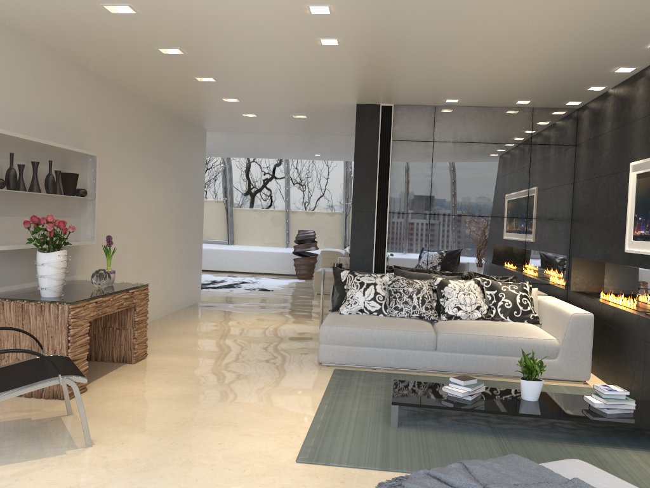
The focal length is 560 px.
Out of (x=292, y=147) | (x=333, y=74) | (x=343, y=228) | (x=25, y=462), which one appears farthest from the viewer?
(x=343, y=228)

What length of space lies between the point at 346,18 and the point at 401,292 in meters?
3.04

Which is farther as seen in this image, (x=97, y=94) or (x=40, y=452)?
(x=97, y=94)

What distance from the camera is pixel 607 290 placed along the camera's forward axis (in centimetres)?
601

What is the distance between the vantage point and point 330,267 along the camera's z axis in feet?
23.3

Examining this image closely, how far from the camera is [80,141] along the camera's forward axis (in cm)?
567

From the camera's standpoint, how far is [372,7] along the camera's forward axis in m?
3.82

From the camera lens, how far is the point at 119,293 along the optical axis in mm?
5015

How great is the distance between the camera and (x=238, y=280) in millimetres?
13107

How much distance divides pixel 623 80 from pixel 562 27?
1721 millimetres

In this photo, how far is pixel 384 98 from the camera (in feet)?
21.5

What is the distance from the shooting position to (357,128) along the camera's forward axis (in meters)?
6.89

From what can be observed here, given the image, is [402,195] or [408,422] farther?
[402,195]

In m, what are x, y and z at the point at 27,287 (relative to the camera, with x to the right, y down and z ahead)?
(-2.61, 0.38, 4.94)

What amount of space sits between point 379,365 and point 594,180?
301 cm

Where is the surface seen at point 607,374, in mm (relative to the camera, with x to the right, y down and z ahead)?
(2715, 1252, 5404)

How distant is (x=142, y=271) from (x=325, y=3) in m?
4.67

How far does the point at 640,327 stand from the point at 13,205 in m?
5.24

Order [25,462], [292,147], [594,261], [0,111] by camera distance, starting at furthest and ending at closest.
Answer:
[292,147] → [594,261] → [0,111] → [25,462]

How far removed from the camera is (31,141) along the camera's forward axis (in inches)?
182

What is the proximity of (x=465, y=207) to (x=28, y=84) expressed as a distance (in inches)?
187

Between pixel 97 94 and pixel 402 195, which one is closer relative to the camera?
pixel 97 94

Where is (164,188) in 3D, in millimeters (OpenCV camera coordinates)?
(-2247, -779, 7891)
